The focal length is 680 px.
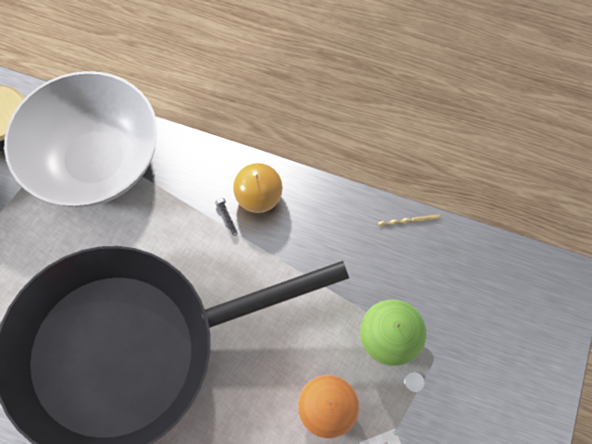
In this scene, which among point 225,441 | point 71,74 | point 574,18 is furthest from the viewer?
point 574,18

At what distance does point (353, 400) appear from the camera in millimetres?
731

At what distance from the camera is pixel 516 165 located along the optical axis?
5.300 feet

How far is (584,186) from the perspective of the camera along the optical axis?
1.60 meters

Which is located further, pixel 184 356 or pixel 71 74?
pixel 71 74

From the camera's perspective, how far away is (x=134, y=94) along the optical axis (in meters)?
0.87

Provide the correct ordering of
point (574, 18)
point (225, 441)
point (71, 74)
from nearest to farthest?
point (225, 441), point (71, 74), point (574, 18)

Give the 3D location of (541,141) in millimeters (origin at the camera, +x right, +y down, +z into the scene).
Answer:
(593, -193, 1639)

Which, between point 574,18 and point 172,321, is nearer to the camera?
point 172,321

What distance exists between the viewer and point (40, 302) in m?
0.80

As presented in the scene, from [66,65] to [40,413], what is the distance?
1.16m

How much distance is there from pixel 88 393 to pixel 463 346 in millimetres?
440

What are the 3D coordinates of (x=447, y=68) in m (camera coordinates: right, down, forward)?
(0.381, -0.386, 1.711)

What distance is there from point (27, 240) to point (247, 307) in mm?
300

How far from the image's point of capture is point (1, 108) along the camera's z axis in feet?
2.87

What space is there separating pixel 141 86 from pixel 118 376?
3.441ft

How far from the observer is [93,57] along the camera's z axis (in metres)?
1.71

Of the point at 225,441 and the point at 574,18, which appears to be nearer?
the point at 225,441

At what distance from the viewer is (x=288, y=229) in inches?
33.73

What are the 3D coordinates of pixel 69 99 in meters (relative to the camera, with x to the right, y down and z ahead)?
(-0.295, -0.160, 0.885)

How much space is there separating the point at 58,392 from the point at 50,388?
11 millimetres

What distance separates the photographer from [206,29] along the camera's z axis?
1.75 meters
